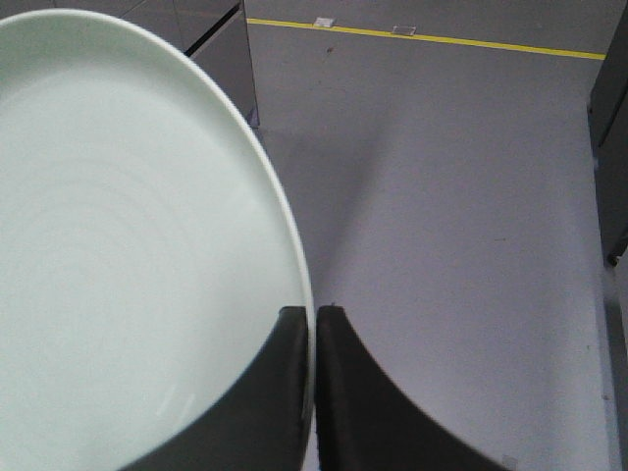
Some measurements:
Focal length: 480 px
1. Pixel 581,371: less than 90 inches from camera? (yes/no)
Yes
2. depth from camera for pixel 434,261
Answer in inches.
57.0 inches
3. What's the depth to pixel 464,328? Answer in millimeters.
1283 millimeters
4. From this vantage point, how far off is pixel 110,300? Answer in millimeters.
156 millimeters
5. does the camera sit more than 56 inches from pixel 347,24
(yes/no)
Yes
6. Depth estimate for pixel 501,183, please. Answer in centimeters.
168.4 centimeters
